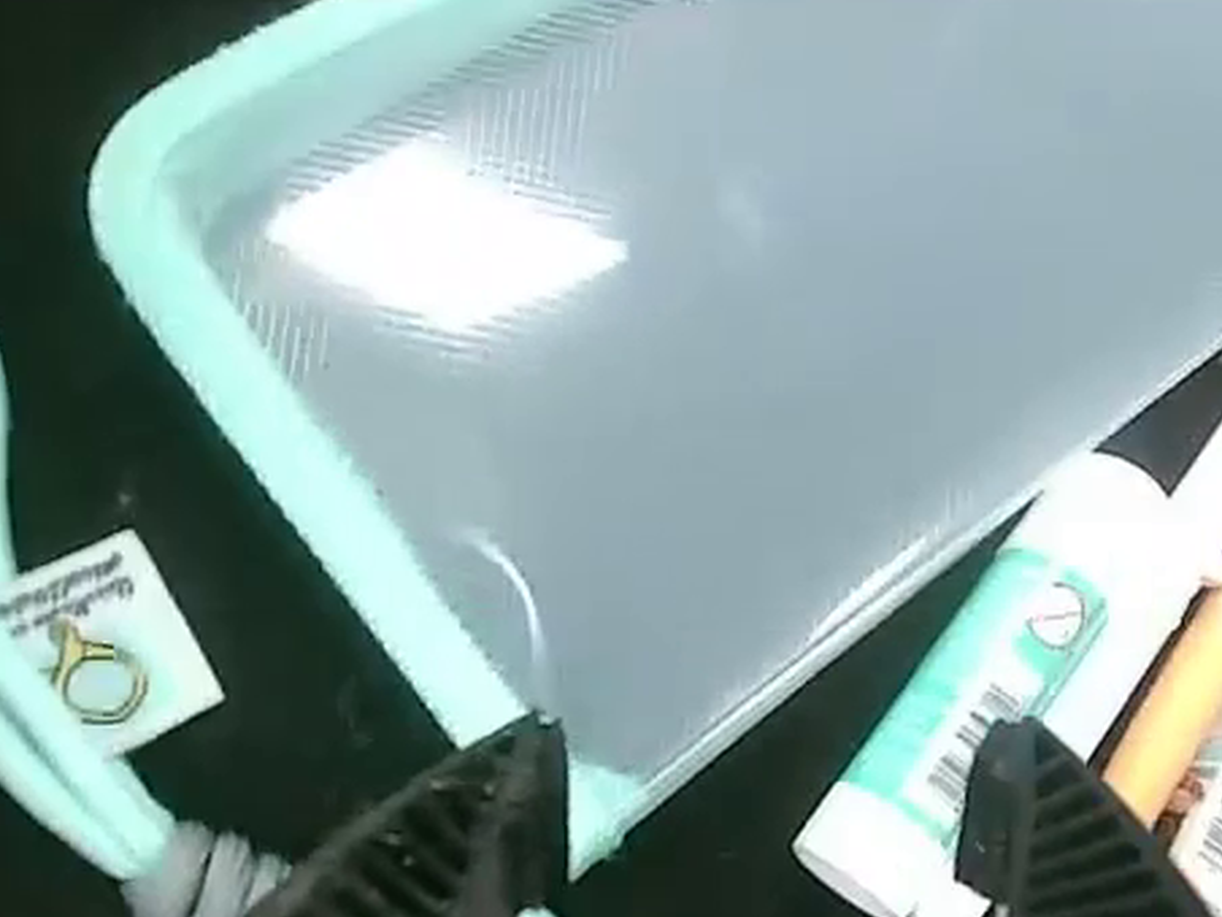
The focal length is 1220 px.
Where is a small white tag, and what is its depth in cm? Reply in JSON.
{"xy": [95, 620], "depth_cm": 18.6}
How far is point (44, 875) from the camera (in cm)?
18.0
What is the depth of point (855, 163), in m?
0.211
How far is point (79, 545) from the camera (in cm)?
18.8
